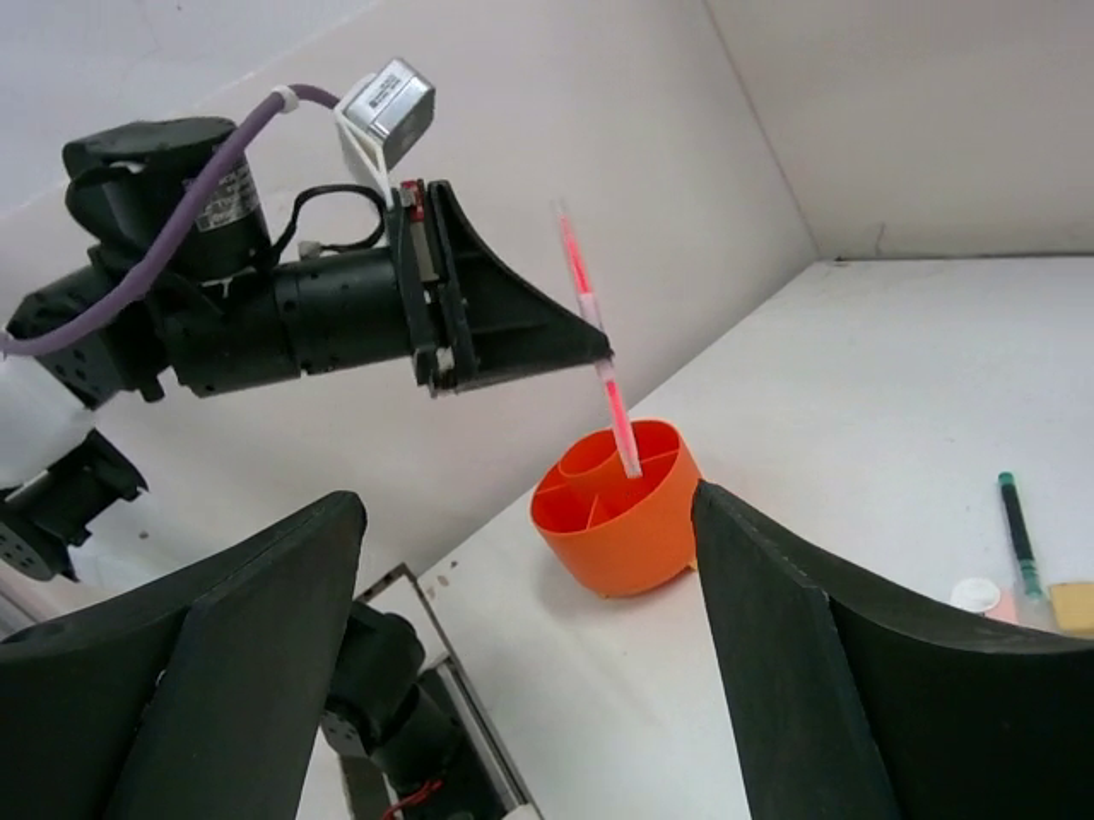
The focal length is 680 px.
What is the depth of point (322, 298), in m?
0.31
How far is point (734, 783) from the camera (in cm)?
40.1
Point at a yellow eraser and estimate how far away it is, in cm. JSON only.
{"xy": [1069, 593], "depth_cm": 37.6}
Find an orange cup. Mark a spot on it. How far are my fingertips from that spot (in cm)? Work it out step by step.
Where the fingertips would meet: at (526, 501), depth ~ 14.9 cm
Orange cup: at (621, 533), depth ~ 52.1 cm
Ahead = object depth - fingertip depth = 52.1 - 14.9 = 37.2 cm
Right of the fingertips ~ 6.0 cm
Down from the fingertips ~ 7.3 cm
Distance = sqrt(ahead**2 + right**2 + down**2) = sqrt(37.2**2 + 6.0**2 + 7.3**2) = 38.4 cm
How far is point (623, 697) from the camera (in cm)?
49.8
